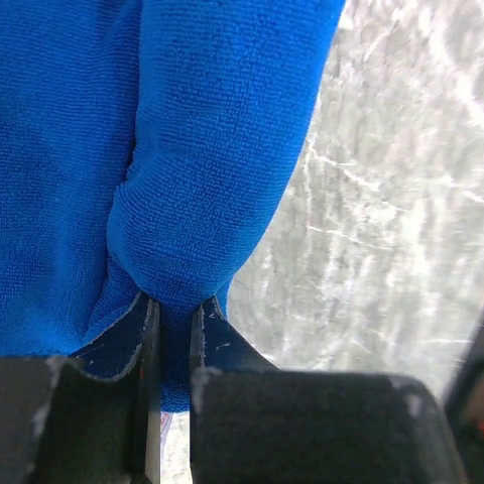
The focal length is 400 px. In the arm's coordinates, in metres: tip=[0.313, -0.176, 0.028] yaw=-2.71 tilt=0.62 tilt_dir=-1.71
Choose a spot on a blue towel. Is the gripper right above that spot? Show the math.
Blue towel: pixel (83, 153)
Spot straight below the gripper: (170, 272)
Gap right in the image ≈ -0.031 m
Gap up in the image ≈ 0.050 m
Image right, in the arm's axes = (cos(yaw), sin(yaw)) = (cos(-2.71), sin(-2.71)) = (-0.908, -0.418)
Image up, in the arm's axes = (-sin(yaw), cos(yaw)) = (0.418, -0.908)
Move = gap right * image right + gap up * image up = -0.031 * (-0.908, -0.418) + 0.050 * (0.418, -0.908) = (0.049, -0.032) m
New position = tip + move = (0.313, -0.176) + (0.049, -0.032) = (0.362, -0.208) m
Length of the move = sqrt(0.049^2 + (-0.032)^2) = 0.059 m
Lined up (within 0.02 m)? 0.059 >= 0.02, so no
